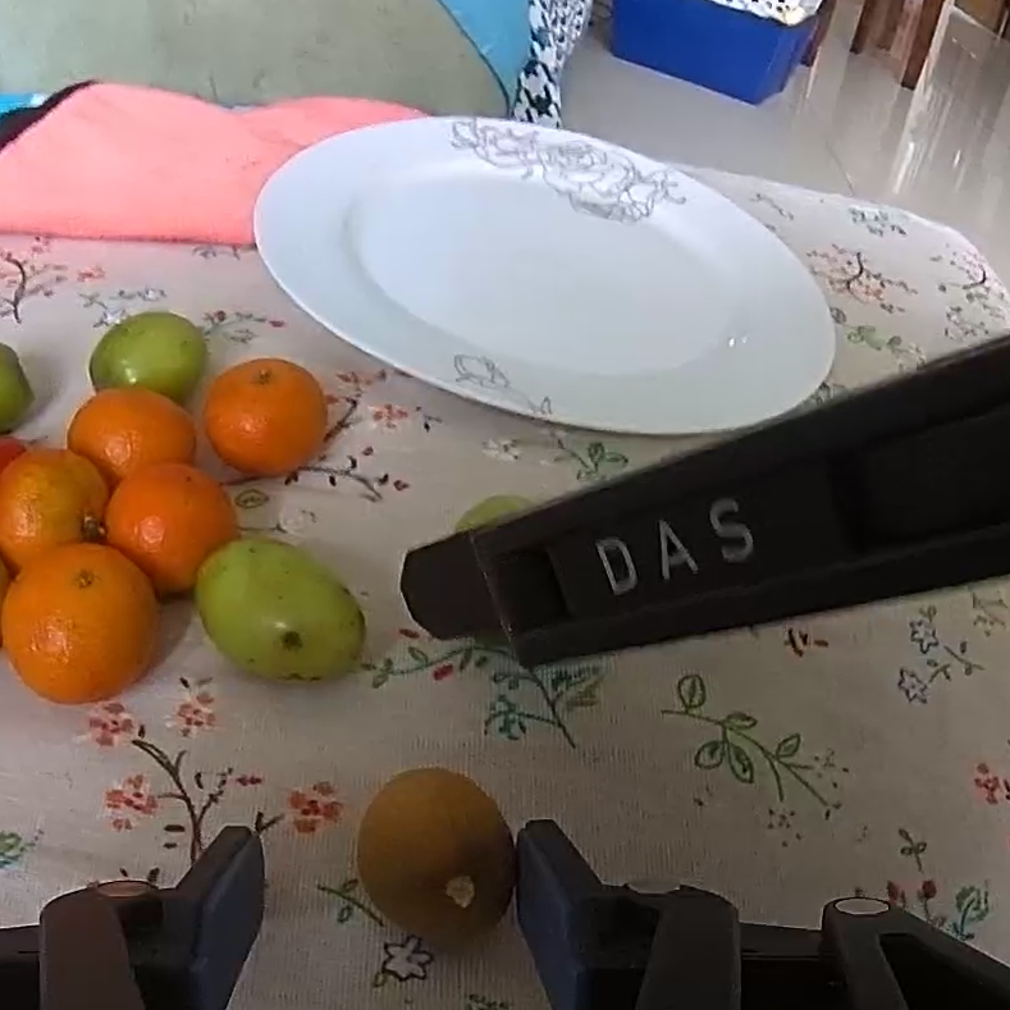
Question: If this photo were rotated 90 degrees clockwise, would the orange at [77, 613] be below or above the brown fruit at [433, 832]?
Answer: above

Question: Suppose the orange at [77, 613] was accidentally set down in the brown fruit at [433, 832]'s spot. To return it, should it go right or left in this view?
Answer: left

Question: To get the pink cloth at [120, 163] centred in the shot as soon as possible, should the camera turn left or right?
Answer: left

Question: Panning which way, left or right, would be a mistake if you want the pink cloth at [120, 163] centred in the shot?
Answer: right

